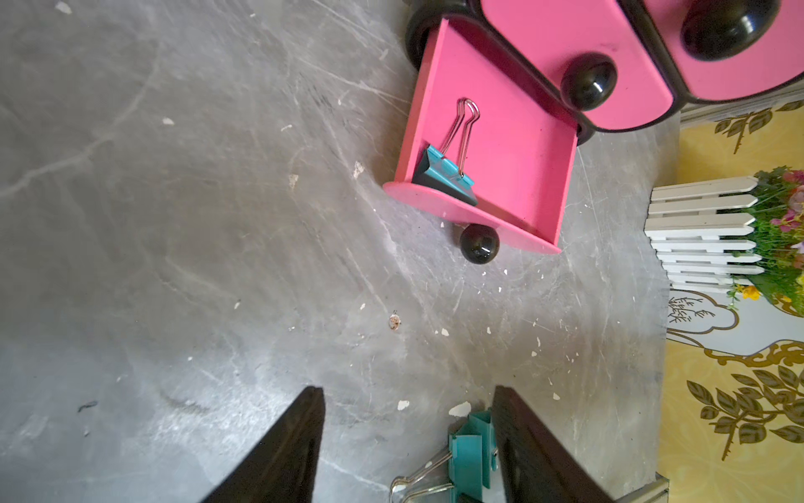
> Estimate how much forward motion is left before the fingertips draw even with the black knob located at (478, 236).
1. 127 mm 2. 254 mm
1
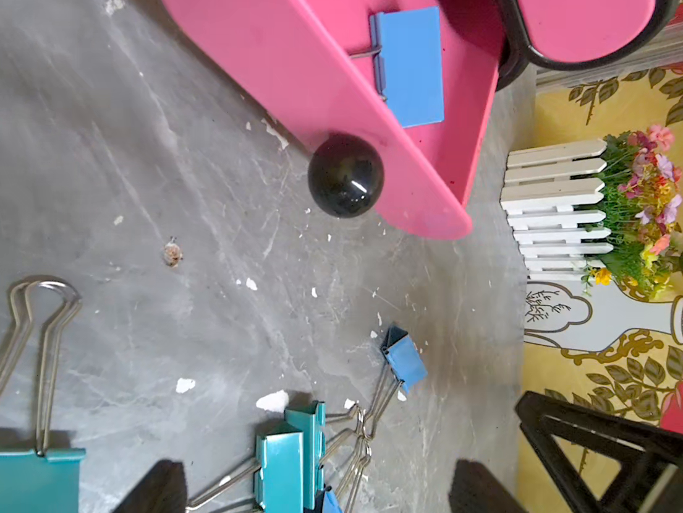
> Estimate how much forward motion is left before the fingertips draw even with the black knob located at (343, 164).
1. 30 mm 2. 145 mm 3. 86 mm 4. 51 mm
3
